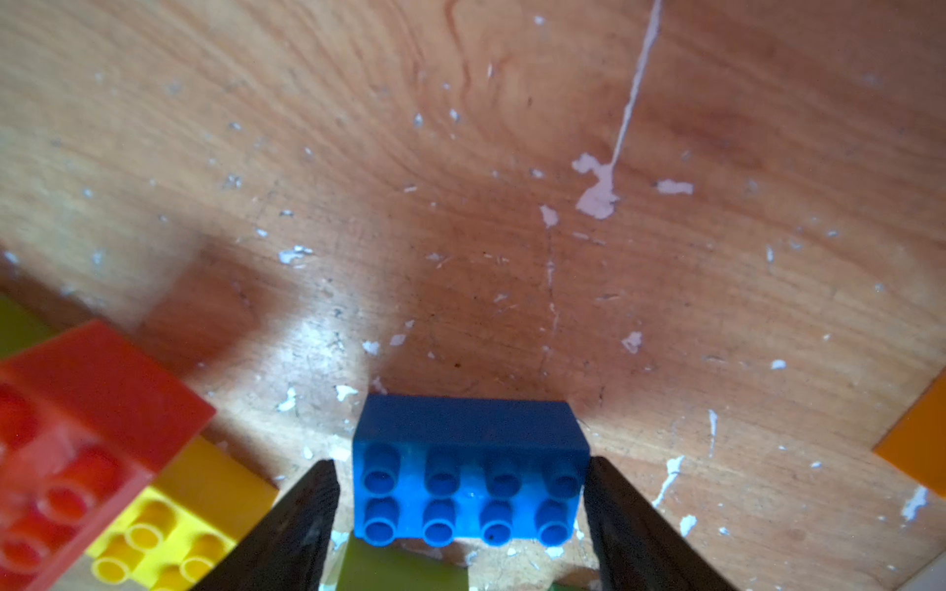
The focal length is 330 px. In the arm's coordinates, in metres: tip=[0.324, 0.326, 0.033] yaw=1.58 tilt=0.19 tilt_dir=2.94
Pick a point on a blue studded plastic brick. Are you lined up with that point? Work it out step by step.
Blue studded plastic brick: pixel (464, 469)
Going straight down, the gripper lands at: (465, 477)
Error right in the image ≈ -0.001 m
Error up in the image ≈ 0.007 m
Image right, in the arm's axes = (cos(yaw), sin(yaw)) = (cos(1.58), sin(1.58)) = (-0.009, 1.000)
Image up, in the arm's axes = (-sin(yaw), cos(yaw)) = (-1.000, -0.009)
Move = error right × image right + error up × image up = -0.001 × (-0.009, 1.000) + 0.007 × (-1.000, -0.009) = (-0.007, -0.001) m
New position = tip + move = (0.324, 0.326) + (-0.007, -0.001) = (0.317, 0.325) m
Distance to move = √((-0.007)² + (-0.001)²) = 0.007 m
Lined up (within 0.02 m)? 0.007 < 0.02, so yes
